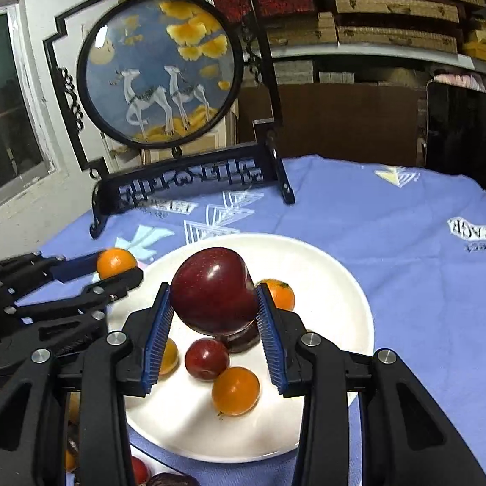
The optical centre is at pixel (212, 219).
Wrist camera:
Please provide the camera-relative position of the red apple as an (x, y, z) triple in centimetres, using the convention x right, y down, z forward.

(0.0, 2.6, 10.0)

